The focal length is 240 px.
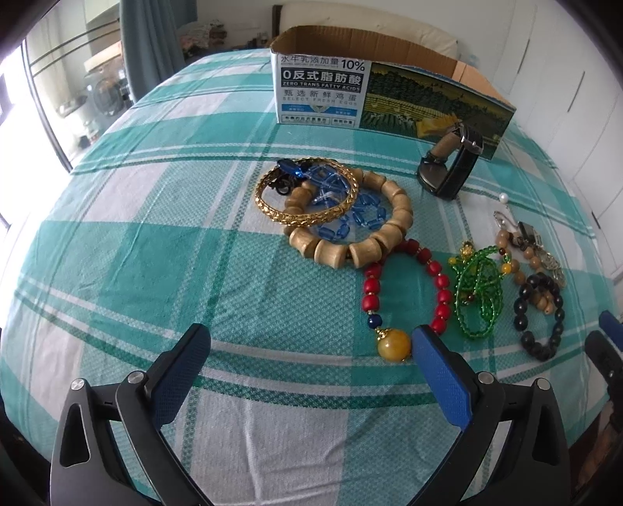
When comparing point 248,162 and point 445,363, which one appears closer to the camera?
point 445,363

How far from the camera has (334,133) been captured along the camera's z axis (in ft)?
0.715

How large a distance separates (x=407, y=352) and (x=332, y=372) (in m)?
0.039

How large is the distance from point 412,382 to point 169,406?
0.115m

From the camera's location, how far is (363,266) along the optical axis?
142 mm

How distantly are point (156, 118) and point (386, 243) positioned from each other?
0.334m

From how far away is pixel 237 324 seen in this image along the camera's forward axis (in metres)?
0.120

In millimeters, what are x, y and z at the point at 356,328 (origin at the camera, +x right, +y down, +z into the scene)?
(25, 37, 123)

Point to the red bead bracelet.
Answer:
[405,288]

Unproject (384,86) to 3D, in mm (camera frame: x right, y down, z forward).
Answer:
(71, -162, 177)

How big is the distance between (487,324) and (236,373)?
153mm

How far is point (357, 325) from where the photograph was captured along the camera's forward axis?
0.405ft

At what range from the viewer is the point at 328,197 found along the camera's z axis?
0.154 meters

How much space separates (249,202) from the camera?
16.4cm

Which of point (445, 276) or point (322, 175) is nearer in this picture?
point (445, 276)

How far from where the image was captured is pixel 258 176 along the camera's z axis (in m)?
0.178

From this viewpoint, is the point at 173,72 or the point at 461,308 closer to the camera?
the point at 461,308

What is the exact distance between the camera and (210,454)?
3.24 inches
